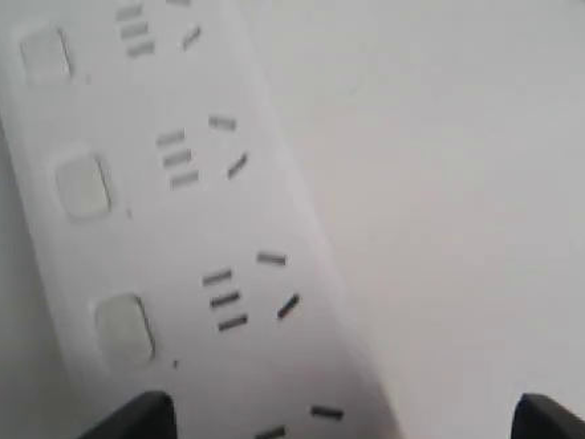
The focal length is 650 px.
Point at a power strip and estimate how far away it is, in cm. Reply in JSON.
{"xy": [193, 285], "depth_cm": 16.2}
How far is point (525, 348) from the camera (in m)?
0.187
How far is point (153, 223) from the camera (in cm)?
16.7
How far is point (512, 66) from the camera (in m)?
0.211
